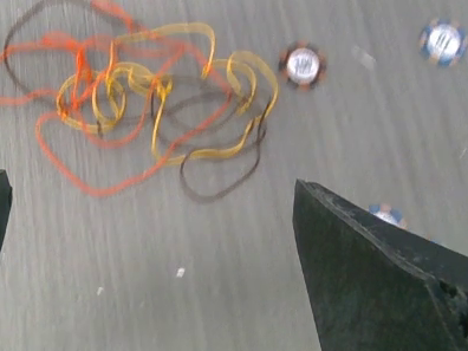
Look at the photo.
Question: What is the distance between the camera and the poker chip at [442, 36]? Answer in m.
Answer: roughly 0.448 m

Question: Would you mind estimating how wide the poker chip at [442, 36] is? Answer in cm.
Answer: roughly 4.0 cm

